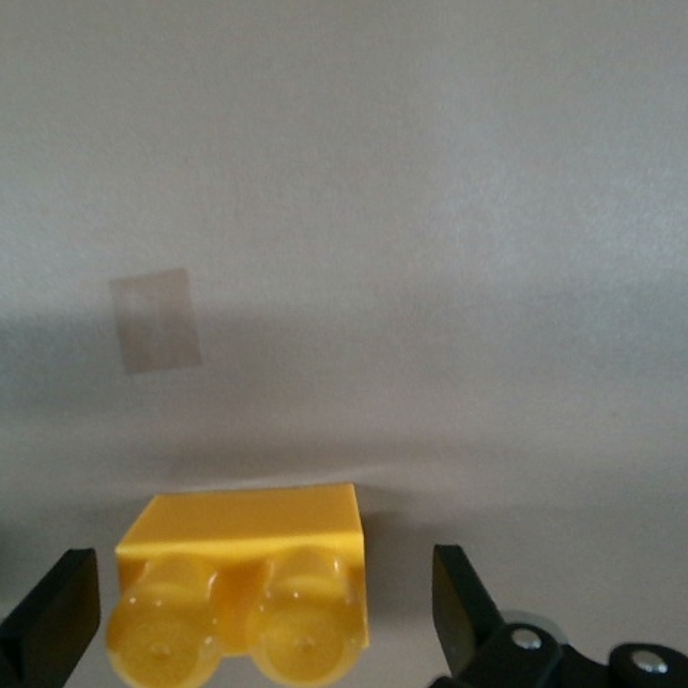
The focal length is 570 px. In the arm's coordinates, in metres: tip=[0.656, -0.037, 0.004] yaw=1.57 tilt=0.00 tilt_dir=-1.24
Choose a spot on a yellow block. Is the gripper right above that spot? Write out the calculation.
Yellow block: pixel (227, 571)
Spot straight below the gripper: (268, 557)
Offset right in the picture ≈ -0.009 m
Offset up in the picture ≈ 0.007 m, ignoring height (the point only appears below the landing spot because of the viewpoint)
Picture right, in the arm's axes = (cos(yaw), sin(yaw)) = (cos(1.57), sin(1.57)) = (0.001, 1.000)
Picture up, in the arm's axes = (-sin(yaw), cos(yaw)) = (-1.000, 0.001)
Move = offset right × picture right + offset up × picture up = -0.009 × (0.001, 1.000) + 0.007 × (-1.000, 0.001) = (-0.007, -0.009) m
Target = tip + move = (0.656, -0.037) + (-0.007, -0.009) = (0.649, -0.046) m
Length of the move = √((-0.007)² + (-0.009)²) = 0.011 m
Lined up (within 0.02 m)? 0.011 < 0.02, so yes
